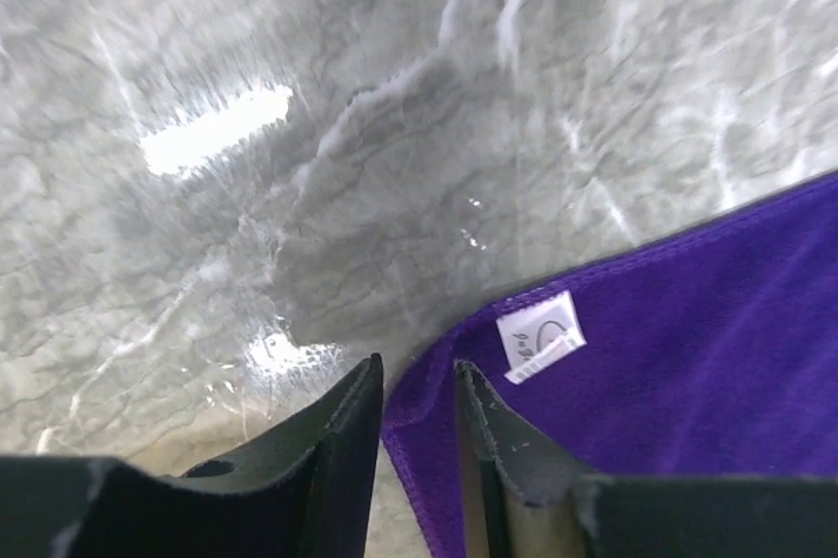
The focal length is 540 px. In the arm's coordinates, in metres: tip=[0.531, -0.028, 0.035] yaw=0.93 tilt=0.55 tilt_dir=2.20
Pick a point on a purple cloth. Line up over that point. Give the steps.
Purple cloth: at (731, 360)
Going straight down, the gripper lands at: (409, 344)
Error right in the picture ≈ 0.114 m
Error up in the picture ≈ -0.014 m
Picture right, in the arm's axes = (cos(yaw), sin(yaw)) = (cos(0.93), sin(0.93)) = (0.598, 0.802)
Picture up, in the arm's axes = (-sin(yaw), cos(yaw)) = (-0.802, 0.598)
Move = error right × picture right + error up × picture up = 0.114 × (0.598, 0.802) + (-0.014) × (-0.802, 0.598) = (0.079, 0.083) m
Target = tip + move = (0.531, -0.028) + (0.079, 0.083) = (0.610, 0.055) m
Length of the move = √(0.079² + 0.083²) = 0.115 m
Lined up before the move (within 0.02 m)? 0.115 ≥ 0.02, so no
